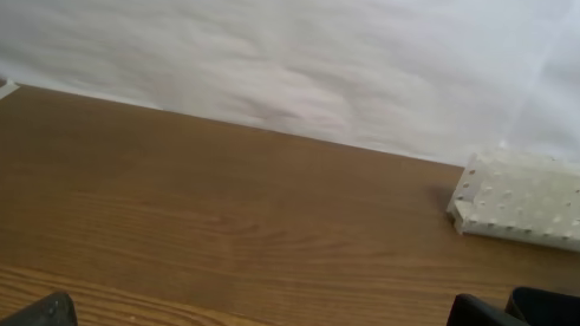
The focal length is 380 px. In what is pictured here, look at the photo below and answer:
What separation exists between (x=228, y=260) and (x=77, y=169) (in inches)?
9.09

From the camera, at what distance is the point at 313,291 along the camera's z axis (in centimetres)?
33.9

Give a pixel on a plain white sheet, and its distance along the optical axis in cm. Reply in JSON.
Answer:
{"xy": [245, 34], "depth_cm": 56.8}

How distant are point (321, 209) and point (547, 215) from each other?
0.26 m

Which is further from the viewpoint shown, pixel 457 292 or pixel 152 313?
pixel 457 292

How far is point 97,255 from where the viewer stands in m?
0.33

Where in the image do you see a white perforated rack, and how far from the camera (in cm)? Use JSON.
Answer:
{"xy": [545, 203], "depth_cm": 45.0}

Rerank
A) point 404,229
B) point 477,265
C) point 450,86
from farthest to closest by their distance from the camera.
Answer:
point 450,86, point 404,229, point 477,265

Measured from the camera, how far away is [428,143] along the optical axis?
2.055 ft

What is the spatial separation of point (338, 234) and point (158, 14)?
41.4 centimetres

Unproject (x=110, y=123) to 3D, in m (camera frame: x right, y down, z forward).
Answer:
(-0.272, -0.060, 0.561)

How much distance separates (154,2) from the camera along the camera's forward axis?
556mm

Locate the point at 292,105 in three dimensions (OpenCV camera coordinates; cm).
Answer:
(0.3, -9.0, 61.6)

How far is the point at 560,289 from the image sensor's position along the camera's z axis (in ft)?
1.32

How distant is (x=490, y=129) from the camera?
1.998 feet

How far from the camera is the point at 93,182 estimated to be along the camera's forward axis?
423 millimetres

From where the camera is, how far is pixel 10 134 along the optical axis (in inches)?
18.96

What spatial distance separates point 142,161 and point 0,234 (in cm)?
18.4

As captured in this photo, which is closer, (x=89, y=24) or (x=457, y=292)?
(x=457, y=292)
